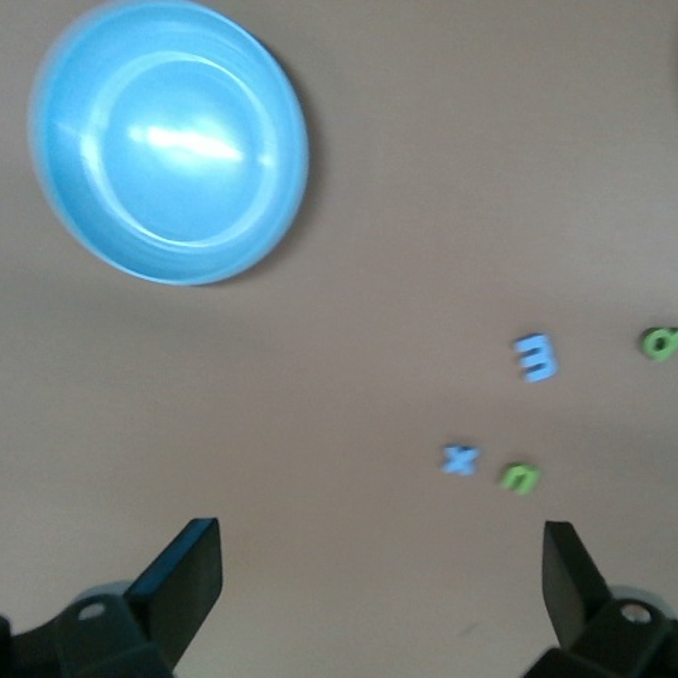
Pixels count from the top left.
* **sideways alignment to the blue plate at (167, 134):** Left 178 millimeters.
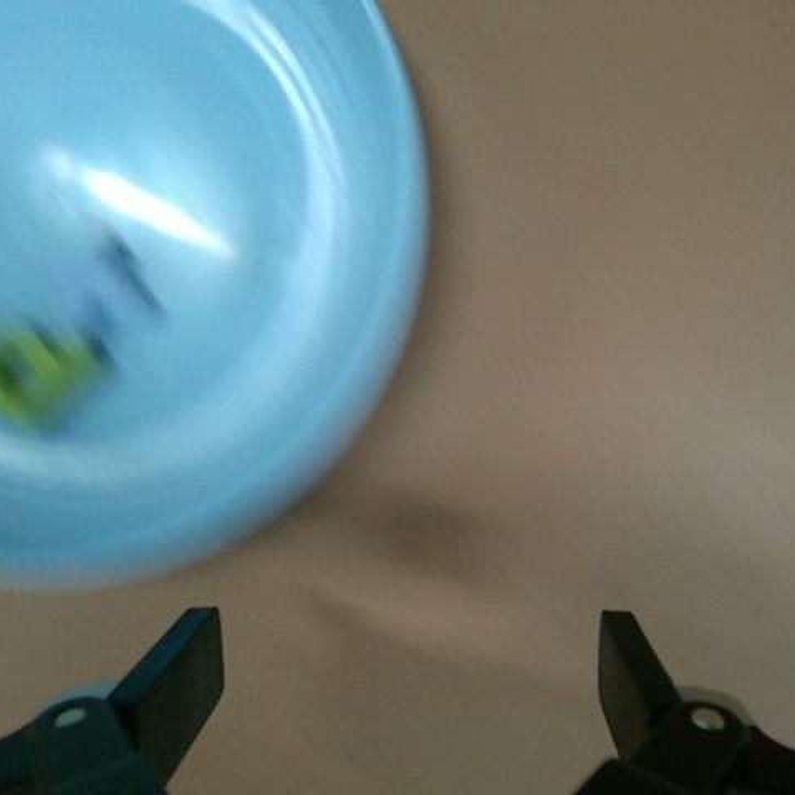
* **sideways alignment to the blue plate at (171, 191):** Left 67 millimeters.
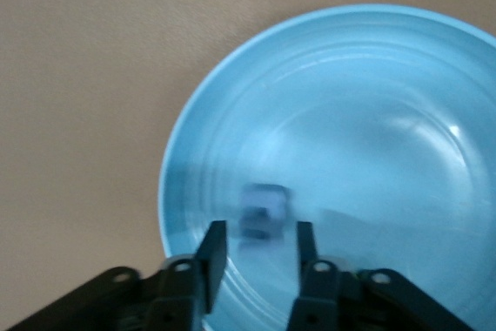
* **sideways alignment to the blue plate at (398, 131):** Right 68 millimeters.
